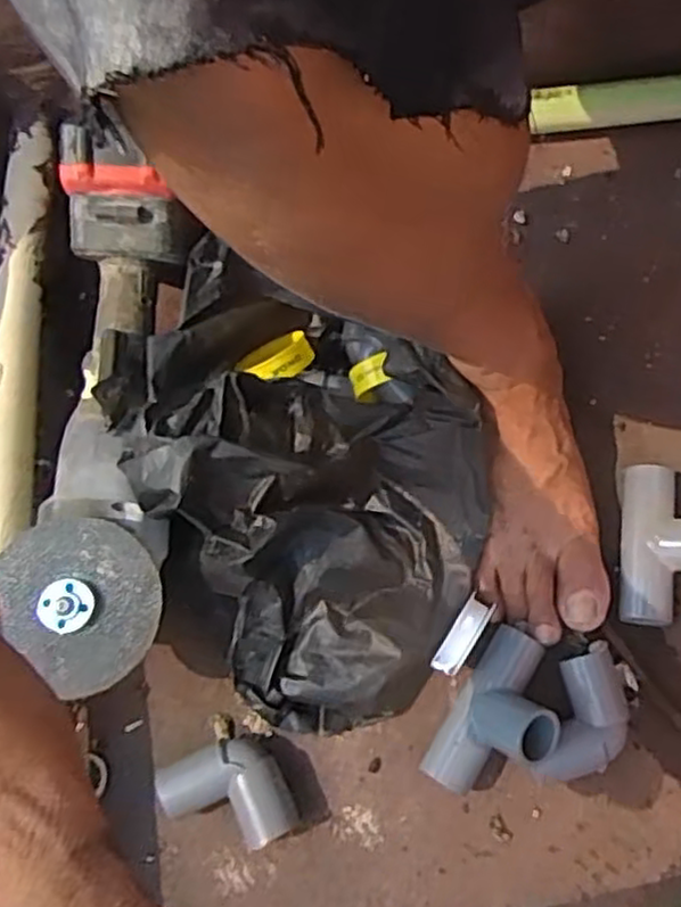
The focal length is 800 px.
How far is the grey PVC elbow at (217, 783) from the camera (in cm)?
48.6
